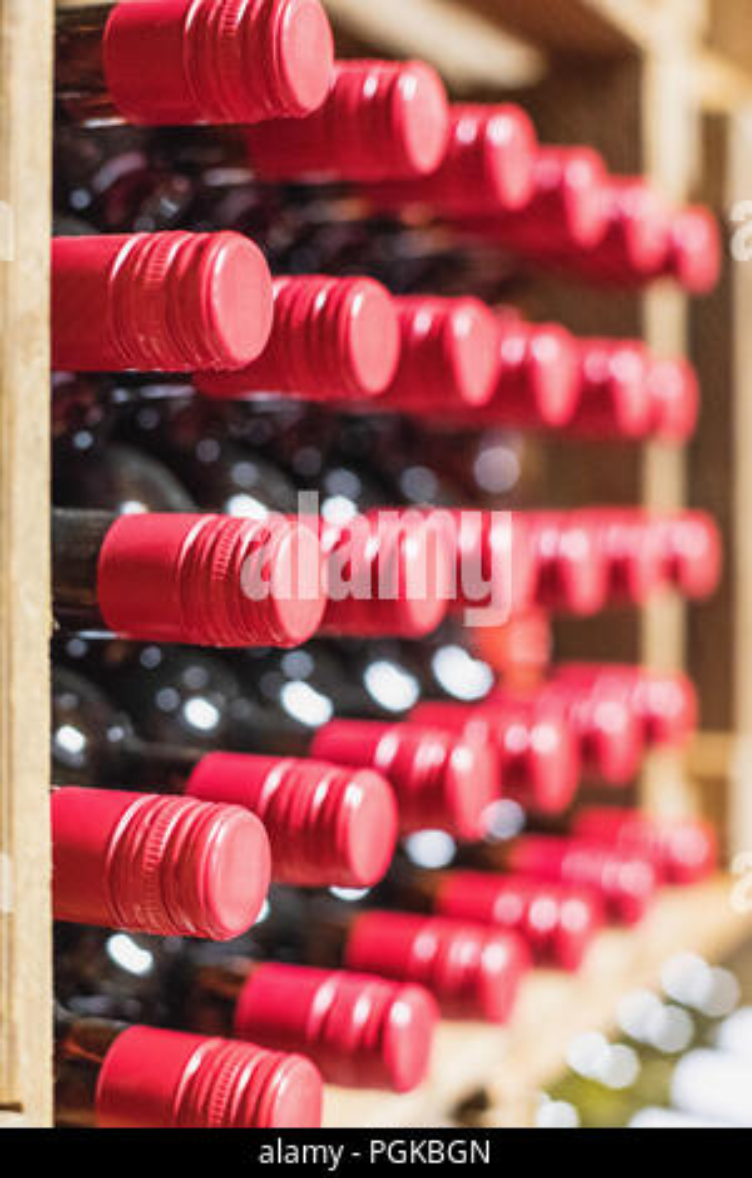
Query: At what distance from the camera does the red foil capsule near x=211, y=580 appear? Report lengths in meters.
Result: The camera is 0.516 m from the red foil capsule near x=211, y=580.
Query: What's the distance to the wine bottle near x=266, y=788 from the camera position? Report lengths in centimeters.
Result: It's about 56.4 cm away.
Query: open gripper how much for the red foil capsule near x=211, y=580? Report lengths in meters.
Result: Just about 0.029 m.
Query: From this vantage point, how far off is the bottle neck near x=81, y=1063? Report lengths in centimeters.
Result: I'd estimate 54.8 cm.
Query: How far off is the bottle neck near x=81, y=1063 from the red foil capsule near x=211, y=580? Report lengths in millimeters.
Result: About 123 mm apart.
